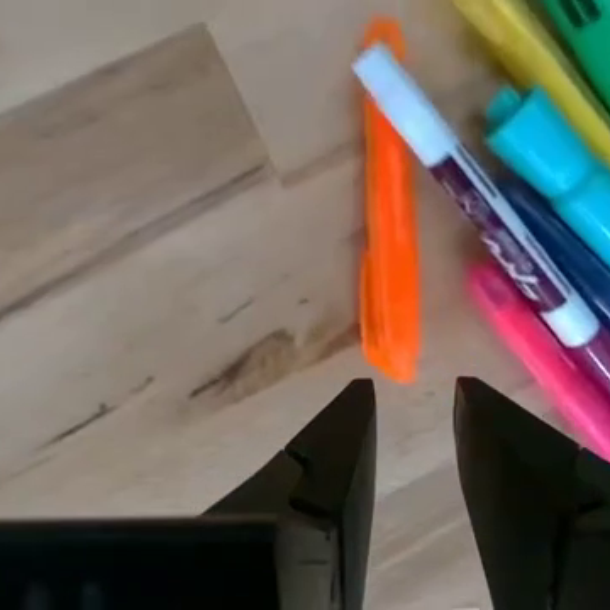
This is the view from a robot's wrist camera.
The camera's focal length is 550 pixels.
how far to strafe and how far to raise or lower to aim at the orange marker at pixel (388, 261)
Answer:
0.5 cm to the left, 1.7 cm up
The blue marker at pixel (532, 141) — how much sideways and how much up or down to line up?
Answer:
2.9 cm to the right, 4.6 cm up
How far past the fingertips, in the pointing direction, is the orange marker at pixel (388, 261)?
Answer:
4.0 cm
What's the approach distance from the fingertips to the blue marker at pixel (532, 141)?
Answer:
4.2 cm
